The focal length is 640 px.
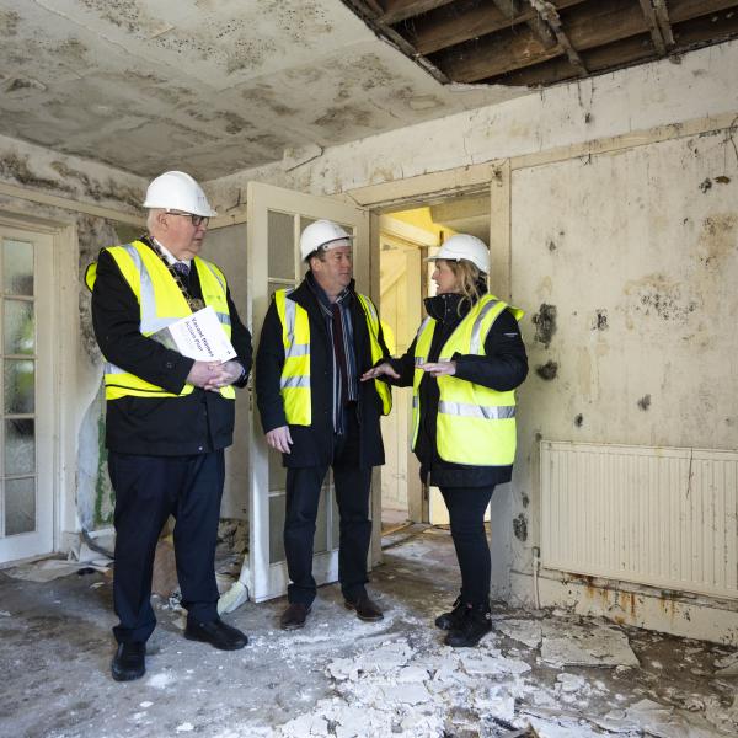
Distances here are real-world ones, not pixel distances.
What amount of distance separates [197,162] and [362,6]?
1.95m

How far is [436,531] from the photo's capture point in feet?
14.4

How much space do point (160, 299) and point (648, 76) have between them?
215cm

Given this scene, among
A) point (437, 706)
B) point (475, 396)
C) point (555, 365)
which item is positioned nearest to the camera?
point (437, 706)

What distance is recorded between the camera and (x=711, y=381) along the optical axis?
2.51 metres

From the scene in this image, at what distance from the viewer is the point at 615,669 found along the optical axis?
2260mm

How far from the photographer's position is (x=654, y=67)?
263cm

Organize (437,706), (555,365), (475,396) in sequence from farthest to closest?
(555,365) > (475,396) > (437,706)

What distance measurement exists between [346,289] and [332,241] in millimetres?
217

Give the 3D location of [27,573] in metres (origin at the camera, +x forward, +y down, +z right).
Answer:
(3.41, 1.09, -1.82)

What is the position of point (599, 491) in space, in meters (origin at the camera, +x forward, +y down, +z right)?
(2.71, 0.52, 0.97)

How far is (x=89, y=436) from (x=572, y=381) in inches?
111

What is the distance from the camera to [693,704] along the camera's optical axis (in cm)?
202

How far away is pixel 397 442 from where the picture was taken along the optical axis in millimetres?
5203

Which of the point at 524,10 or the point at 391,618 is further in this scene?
the point at 391,618

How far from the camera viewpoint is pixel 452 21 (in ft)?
8.01

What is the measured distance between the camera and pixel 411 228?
4461mm

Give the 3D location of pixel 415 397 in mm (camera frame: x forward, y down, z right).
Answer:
(2623, 118, 189)

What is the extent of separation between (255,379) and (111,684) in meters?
1.24

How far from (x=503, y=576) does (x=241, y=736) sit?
5.01 ft

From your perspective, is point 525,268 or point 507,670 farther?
point 525,268

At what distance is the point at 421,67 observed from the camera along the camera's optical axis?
8.82 ft
